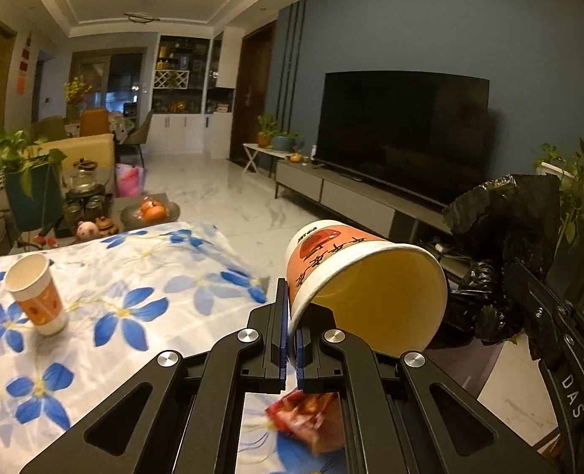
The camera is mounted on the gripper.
<question>Of the spot at (181,339) and the spot at (176,96), which sits deeper in the scene?</question>
<answer>the spot at (176,96)</answer>
<question>How far back from the lens is the spot at (174,358) in feet?</question>
<answer>~0.2 feet</answer>
<question>I'd like the distance from the camera to the spot at (124,53). Give it in feet.</question>
<answer>~9.8 feet</answer>
<question>Identify the one closer to the camera: the spot at (425,176) or the spot at (228,99).</question>
<answer>the spot at (425,176)</answer>
<question>Depth to the spot at (114,314), please. Give it in feet.</question>
<answer>~0.7 feet</answer>
<question>I'd like to know the distance between the spot at (114,314) and the spot at (425,176). Give it in feet.</question>
<answer>~5.5 feet</answer>
<question>How far would I have to move to get from the spot at (124,53) to the spot at (228,99) in a straight line in feet?</question>
<answer>~7.7 feet</answer>
